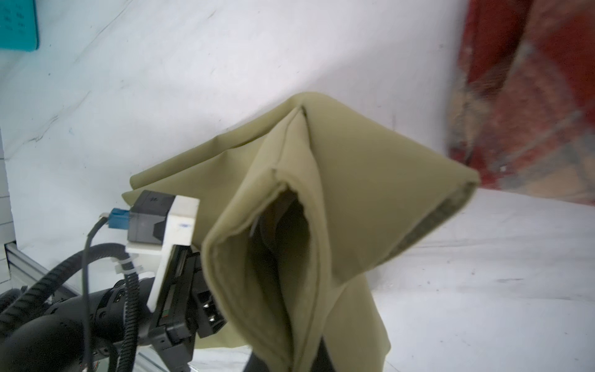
From where the picture was taken, point (472,142) is about 14.0 centimeters away.
The camera sees point (114,17) at a depth of 26.4 centimeters.
From where the picture was taken, point (502,175) is about 13.2 centimeters away.
The straight-line distance between point (337,96) and point (472,142) is 10.6 centimeters.
From point (366,100) to point (114,17) it is 32.8 centimeters.
Measured from the camera, point (366,100) is 18.1 centimeters away.
